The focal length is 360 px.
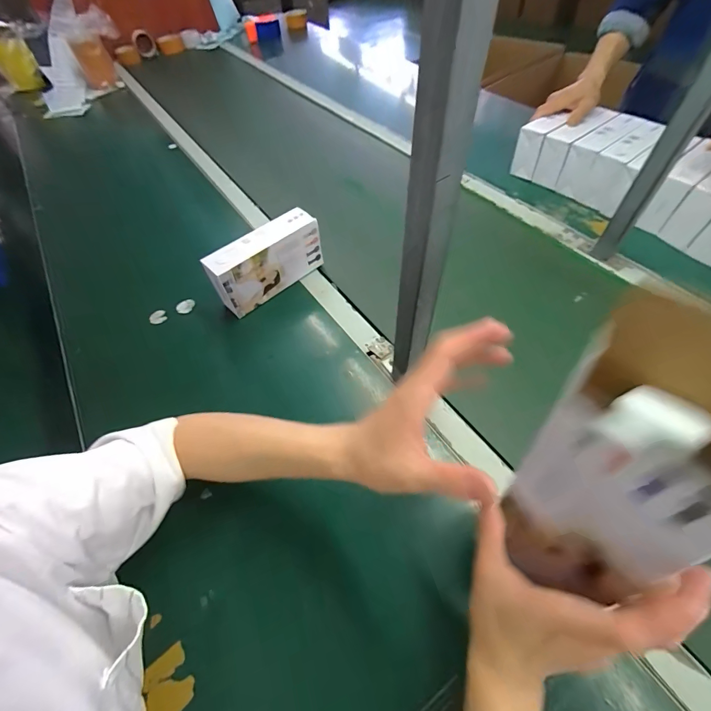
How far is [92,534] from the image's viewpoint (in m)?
0.29

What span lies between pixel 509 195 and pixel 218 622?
35.24 inches

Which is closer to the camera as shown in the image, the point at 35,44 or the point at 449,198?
the point at 449,198

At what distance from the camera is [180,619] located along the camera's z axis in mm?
400

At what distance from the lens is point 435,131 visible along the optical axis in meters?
0.25

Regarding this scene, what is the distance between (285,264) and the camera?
61.5 cm

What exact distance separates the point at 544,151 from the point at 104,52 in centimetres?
151.6

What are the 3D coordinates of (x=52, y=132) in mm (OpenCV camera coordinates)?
(-1088, -799, 1277)

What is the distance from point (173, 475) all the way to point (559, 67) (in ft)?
6.30

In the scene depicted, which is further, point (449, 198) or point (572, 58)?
point (572, 58)

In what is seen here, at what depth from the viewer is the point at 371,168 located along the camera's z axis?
1.08 m

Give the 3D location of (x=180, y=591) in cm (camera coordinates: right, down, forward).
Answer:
(-20.5, 27.6, 41.7)

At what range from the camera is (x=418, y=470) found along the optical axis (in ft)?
0.78

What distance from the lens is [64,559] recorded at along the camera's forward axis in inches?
10.57

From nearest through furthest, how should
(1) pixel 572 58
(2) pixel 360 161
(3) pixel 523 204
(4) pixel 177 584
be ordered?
(4) pixel 177 584 → (3) pixel 523 204 → (2) pixel 360 161 → (1) pixel 572 58

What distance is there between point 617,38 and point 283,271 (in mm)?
859

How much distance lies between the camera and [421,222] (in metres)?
0.30

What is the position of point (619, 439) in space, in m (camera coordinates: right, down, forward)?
(0.173, 0.055, 0.234)

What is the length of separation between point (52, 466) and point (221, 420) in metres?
0.14

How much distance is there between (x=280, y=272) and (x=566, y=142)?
0.62 meters

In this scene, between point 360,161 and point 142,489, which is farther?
point 360,161

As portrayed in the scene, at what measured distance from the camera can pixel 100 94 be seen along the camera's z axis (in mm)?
1262

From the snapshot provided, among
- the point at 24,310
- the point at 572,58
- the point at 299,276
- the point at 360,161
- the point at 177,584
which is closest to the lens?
the point at 177,584
